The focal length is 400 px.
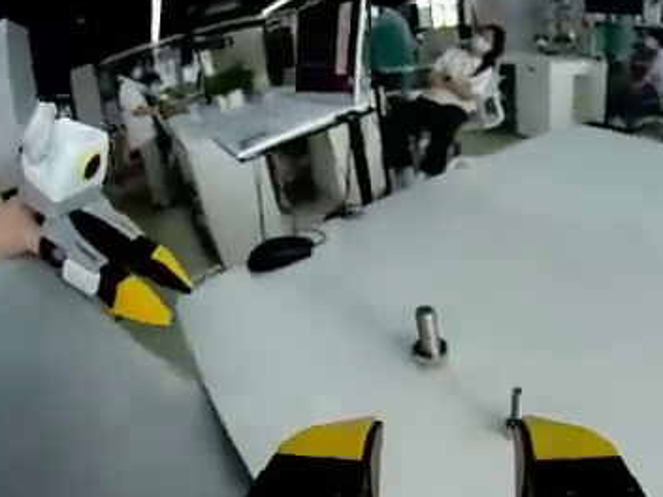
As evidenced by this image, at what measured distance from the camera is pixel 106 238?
1.041 feet

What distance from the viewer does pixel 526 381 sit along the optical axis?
1.068 feet

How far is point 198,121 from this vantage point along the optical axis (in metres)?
2.762

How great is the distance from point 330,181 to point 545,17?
4.058 metres

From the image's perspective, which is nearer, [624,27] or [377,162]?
[377,162]

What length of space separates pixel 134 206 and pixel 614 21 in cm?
557.2

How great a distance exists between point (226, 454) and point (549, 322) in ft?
1.209

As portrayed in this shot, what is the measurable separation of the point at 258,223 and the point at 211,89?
6.357 ft

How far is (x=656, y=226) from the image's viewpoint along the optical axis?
0.475 m

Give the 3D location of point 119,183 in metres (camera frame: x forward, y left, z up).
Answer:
(4.465, 2.713, 0.773)

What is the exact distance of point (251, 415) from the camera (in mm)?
378

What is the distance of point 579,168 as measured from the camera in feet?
2.376

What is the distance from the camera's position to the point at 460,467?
27.2cm

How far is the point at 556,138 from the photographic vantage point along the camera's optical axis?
36.63 inches

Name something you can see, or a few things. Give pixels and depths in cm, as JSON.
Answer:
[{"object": "stud", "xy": [428, 336], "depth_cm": 36.4}]

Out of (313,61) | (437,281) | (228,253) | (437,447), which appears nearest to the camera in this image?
(437,447)

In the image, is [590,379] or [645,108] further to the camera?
[645,108]

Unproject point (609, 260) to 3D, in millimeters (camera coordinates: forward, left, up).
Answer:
(441, -368, -18)
